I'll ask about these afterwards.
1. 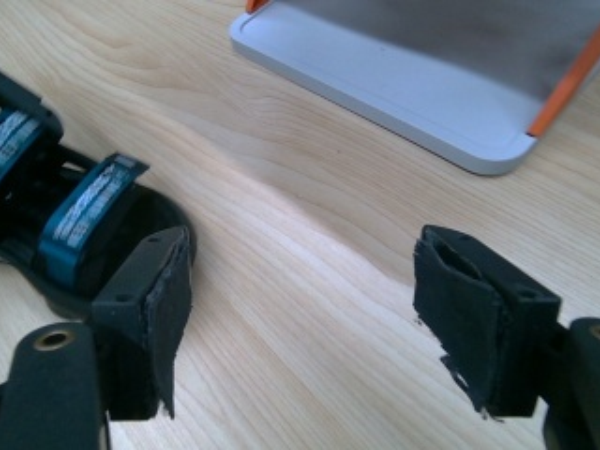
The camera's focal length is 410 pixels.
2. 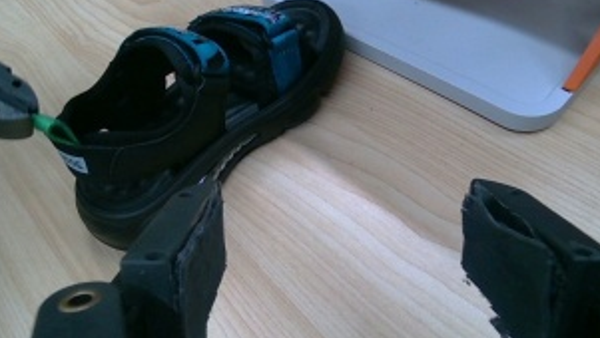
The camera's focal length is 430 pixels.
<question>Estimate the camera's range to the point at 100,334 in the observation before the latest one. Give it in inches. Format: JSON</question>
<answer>{"result_in": 2.6}</answer>
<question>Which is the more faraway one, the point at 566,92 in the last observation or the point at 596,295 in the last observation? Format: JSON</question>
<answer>{"result": "point at 566,92 in the last observation"}</answer>
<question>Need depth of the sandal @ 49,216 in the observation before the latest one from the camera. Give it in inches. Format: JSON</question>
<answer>{"result_in": 7.7}</answer>
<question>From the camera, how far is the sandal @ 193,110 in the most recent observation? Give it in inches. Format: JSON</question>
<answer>{"result_in": 8.5}</answer>
